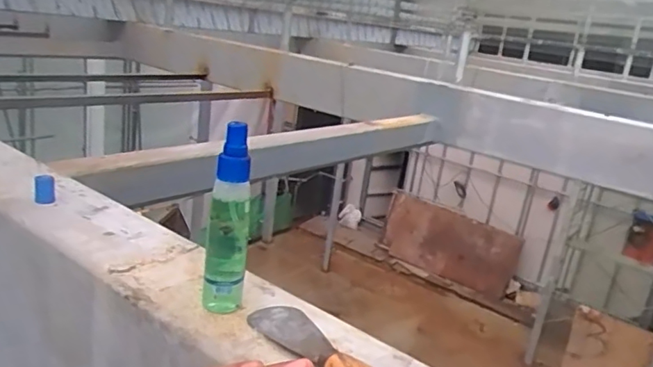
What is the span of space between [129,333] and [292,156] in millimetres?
1159

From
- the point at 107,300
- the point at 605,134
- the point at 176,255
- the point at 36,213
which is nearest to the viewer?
the point at 107,300

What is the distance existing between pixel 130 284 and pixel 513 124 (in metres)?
1.896

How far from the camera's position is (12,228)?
1.651ft

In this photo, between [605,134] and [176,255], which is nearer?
[176,255]

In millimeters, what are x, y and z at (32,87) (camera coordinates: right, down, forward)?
(-1409, -457, 2587)

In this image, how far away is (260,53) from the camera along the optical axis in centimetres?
285.4

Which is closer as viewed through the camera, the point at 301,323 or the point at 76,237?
the point at 301,323

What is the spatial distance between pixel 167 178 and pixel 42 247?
2.489 feet

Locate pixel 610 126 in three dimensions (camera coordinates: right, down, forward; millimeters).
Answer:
(978, -195, 1857)

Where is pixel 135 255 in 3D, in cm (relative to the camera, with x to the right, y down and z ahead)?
(-16.0, 6.0, 45.2)

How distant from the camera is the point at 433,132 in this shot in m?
2.174

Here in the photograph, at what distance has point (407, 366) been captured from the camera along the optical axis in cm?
35.7

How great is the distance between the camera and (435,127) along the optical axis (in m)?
2.152

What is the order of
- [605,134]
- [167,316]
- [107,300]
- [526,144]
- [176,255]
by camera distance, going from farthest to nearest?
1. [526,144]
2. [605,134]
3. [176,255]
4. [107,300]
5. [167,316]

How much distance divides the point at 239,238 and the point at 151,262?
0.102 metres

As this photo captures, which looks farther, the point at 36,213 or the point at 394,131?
the point at 394,131

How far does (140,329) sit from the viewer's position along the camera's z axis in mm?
394

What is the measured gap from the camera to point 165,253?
1.524 ft

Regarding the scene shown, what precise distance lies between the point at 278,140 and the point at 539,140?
1.070 metres

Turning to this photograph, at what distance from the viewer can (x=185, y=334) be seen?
0.363 m

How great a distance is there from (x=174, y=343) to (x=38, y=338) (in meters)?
0.236

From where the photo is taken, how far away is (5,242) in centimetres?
52.5
